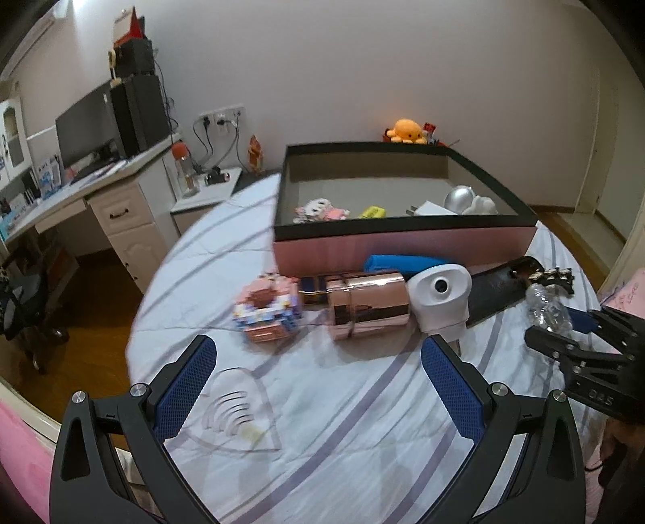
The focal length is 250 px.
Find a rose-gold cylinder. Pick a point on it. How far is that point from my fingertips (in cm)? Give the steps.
Where the fingertips would meet: pixel (315, 329), depth ≈ 13.1 cm
Rose-gold cylinder: pixel (366, 302), depth ≈ 15.1 cm
Ahead = object depth − fingertip depth = 15.1 − 13.1 = 2.0 cm
Right of the fingertips ≈ 3.1 cm
Down from the fingertips ≈ -1.1 cm
Straight-line distance = √(ahead² + right² + down²) = √(2.0² + 3.1² + (-1.1)²) = 3.8 cm
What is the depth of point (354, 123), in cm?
115.0
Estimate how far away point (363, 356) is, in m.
0.158
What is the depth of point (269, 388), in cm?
14.3
